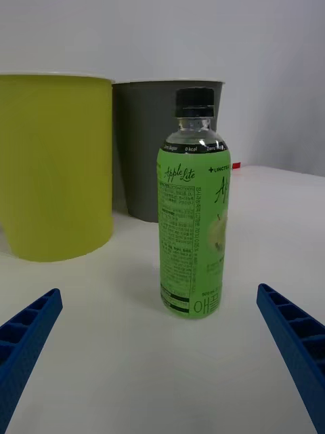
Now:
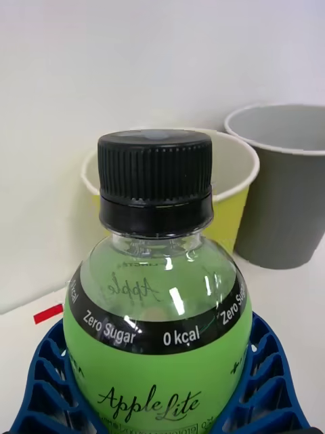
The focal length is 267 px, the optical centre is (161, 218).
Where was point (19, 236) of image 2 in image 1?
out of view
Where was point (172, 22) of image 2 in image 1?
out of view
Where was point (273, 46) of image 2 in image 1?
[149, 42]
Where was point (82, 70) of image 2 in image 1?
out of view
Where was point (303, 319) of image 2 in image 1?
hidden
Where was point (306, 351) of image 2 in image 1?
hidden
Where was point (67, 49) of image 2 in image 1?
out of view
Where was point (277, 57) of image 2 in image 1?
[154, 51]
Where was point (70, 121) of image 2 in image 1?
out of view
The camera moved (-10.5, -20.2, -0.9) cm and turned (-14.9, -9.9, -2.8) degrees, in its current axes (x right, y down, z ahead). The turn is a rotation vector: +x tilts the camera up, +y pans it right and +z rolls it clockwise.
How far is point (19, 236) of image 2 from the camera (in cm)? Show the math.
Same point in image 1: out of view, so can't triangulate
Estimated depth ≈ 38.0 cm
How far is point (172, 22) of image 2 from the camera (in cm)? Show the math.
Same point in image 1: out of view, so can't triangulate
Estimated depth ≈ 33.7 cm
